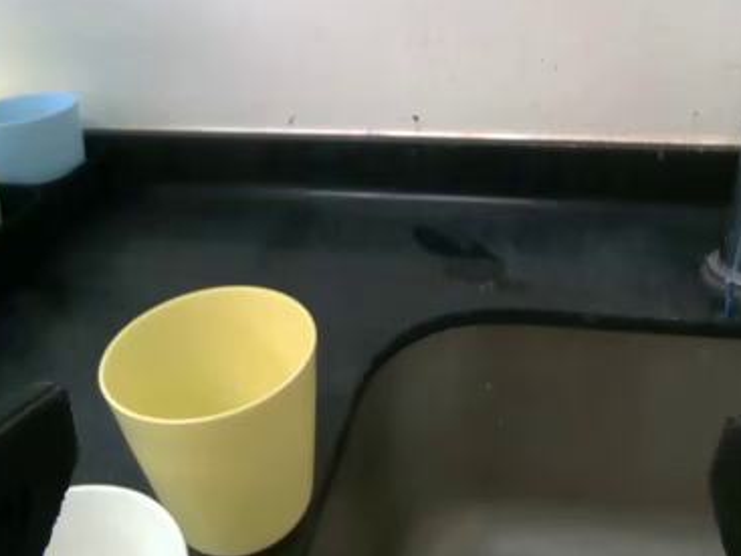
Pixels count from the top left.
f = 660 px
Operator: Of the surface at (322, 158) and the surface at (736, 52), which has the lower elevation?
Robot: the surface at (322, 158)
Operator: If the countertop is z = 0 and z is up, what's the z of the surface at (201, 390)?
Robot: 0.050 m
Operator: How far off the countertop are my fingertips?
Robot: 0.169 m
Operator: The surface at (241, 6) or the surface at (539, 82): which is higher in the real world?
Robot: the surface at (241, 6)
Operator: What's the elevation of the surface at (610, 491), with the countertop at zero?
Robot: 0.000 m
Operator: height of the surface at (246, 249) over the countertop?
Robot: 0.000 m
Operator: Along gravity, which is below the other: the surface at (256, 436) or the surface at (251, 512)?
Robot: the surface at (251, 512)
